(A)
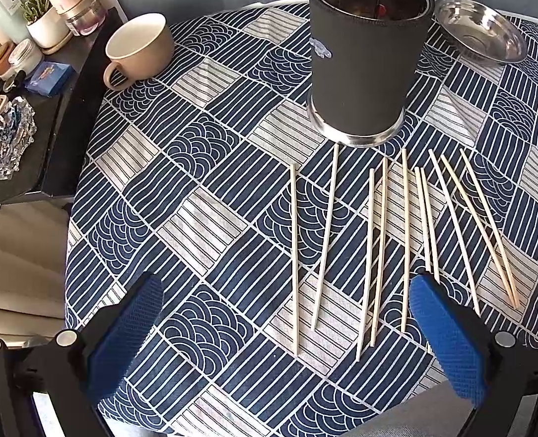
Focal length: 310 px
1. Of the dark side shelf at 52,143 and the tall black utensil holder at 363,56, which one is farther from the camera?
The dark side shelf.
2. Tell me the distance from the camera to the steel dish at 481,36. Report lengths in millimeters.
~343 millimetres.
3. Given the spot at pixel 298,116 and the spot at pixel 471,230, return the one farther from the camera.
The spot at pixel 298,116.
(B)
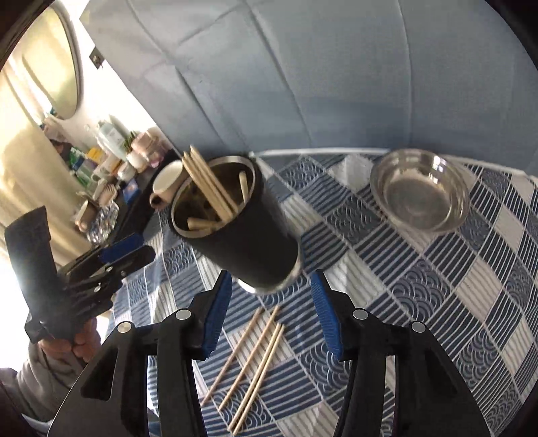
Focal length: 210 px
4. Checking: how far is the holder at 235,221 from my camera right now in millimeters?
~167 millimetres.
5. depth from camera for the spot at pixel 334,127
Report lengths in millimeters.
~335 millimetres.
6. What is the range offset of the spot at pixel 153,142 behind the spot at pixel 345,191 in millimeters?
~153 millimetres.
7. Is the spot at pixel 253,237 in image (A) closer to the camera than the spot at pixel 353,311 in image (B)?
Nope.
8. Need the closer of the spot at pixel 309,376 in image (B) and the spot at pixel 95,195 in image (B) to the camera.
The spot at pixel 309,376 in image (B).
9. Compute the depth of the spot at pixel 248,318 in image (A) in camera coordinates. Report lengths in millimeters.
~278 millimetres.
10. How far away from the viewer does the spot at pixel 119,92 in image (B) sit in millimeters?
~364 millimetres.
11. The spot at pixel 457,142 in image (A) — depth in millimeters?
~302 millimetres.
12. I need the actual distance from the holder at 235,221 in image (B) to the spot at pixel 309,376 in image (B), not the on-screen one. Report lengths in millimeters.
~210 millimetres.
